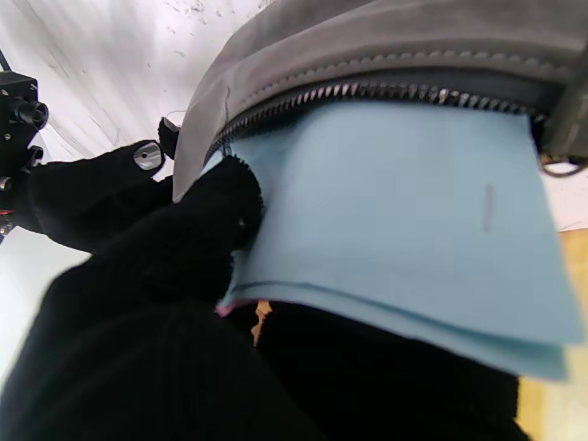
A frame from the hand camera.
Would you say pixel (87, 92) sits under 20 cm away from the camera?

No

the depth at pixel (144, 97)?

Its depth is about 37.5 cm.

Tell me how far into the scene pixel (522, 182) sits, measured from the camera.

Its depth is about 9.4 cm.

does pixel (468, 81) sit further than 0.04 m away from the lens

Yes

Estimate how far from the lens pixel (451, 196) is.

9.6 cm from the camera.

